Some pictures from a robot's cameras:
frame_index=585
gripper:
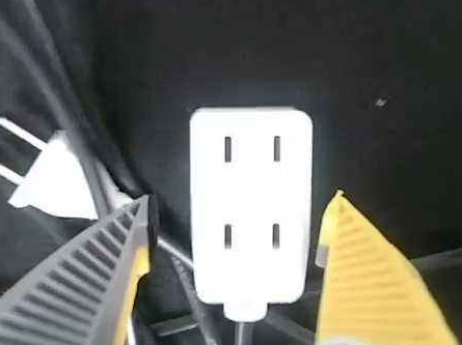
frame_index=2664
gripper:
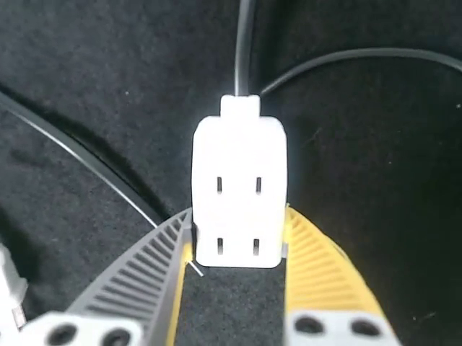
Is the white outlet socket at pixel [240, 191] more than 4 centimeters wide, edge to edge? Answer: Nope.
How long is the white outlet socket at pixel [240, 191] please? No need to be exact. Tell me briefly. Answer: Maybe 5 centimeters.
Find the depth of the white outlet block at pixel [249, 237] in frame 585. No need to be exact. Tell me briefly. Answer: Depth: 11 centimeters.
